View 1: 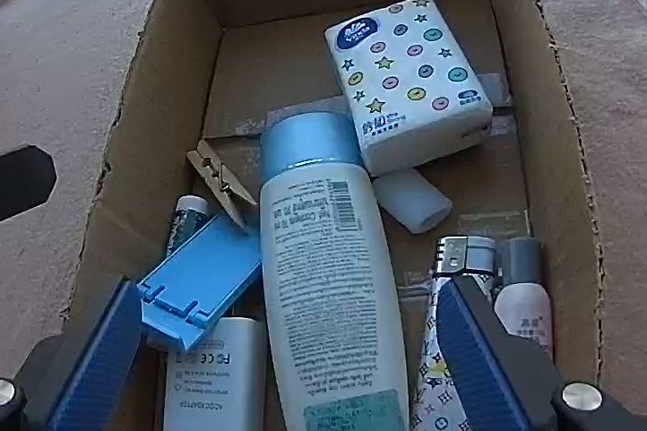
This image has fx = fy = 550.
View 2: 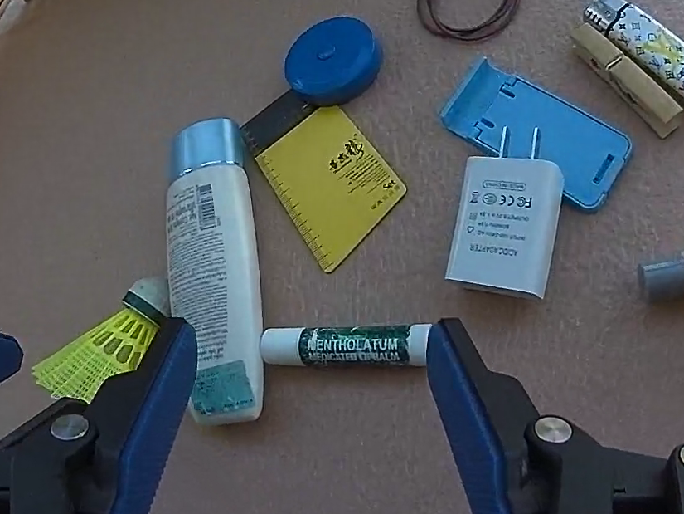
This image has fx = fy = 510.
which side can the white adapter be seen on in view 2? right
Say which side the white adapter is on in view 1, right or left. left
